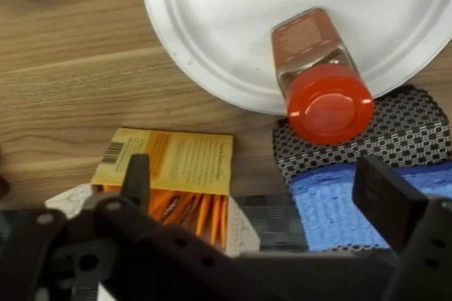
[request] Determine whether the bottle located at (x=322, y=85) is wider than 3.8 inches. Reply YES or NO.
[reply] NO
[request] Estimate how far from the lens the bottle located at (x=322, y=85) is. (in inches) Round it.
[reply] 8 inches
